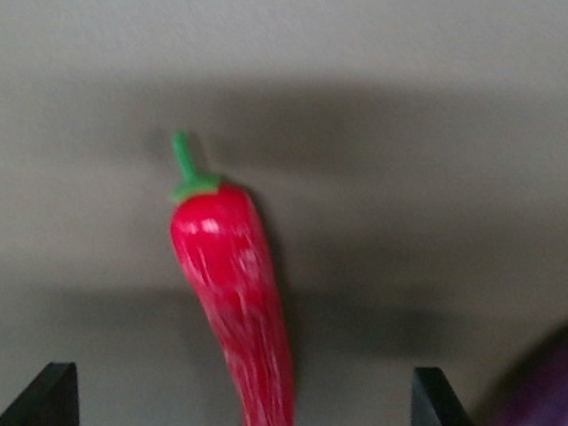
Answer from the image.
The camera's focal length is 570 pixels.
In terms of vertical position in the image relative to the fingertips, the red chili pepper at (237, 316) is further up.
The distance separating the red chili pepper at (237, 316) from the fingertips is 3.3 centimeters.
